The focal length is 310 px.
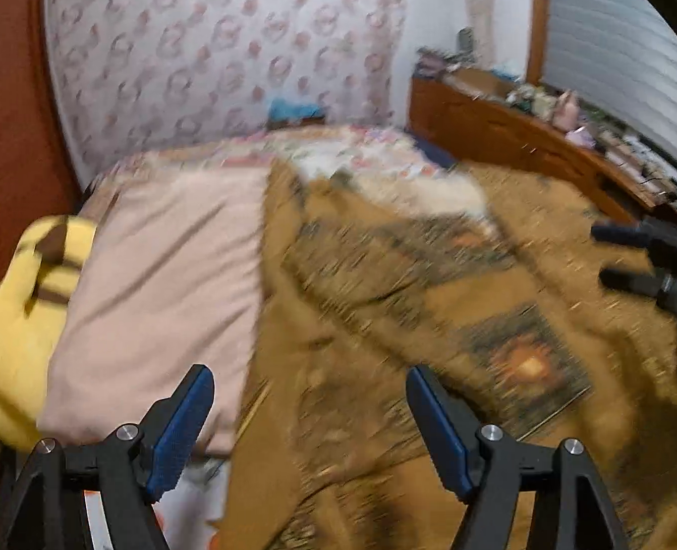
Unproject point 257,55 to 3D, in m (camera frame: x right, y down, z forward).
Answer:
(-0.443, -1.315, 1.480)

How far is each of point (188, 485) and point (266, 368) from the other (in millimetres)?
77

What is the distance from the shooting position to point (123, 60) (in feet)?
3.742

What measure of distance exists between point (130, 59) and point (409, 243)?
193.3 centimetres

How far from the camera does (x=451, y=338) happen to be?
0.193 meters

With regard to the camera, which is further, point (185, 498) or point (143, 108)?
point (143, 108)

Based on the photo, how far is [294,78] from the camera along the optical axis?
165.8 centimetres

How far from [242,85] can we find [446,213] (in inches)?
70.40

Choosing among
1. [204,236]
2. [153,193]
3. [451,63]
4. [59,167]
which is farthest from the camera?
[451,63]

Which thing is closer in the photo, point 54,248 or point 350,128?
point 54,248

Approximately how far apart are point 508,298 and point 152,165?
120.2cm

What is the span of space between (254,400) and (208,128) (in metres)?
1.939

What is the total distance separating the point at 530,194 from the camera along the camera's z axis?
0.386 metres

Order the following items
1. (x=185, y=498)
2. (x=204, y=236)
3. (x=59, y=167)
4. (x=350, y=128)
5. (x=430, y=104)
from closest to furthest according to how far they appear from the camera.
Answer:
(x=185, y=498) → (x=204, y=236) → (x=59, y=167) → (x=350, y=128) → (x=430, y=104)

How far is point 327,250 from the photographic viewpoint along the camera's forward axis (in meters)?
0.228

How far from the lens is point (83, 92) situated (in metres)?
1.121

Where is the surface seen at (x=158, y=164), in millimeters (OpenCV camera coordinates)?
(-666, -430, 989)

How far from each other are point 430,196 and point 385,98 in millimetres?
1955

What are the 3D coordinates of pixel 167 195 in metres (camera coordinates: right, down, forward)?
(-0.137, -0.067, 0.222)

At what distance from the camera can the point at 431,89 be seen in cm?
175.8

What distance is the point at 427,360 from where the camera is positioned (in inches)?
7.06

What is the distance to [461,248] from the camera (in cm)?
26.4

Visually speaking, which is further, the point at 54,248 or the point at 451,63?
the point at 451,63
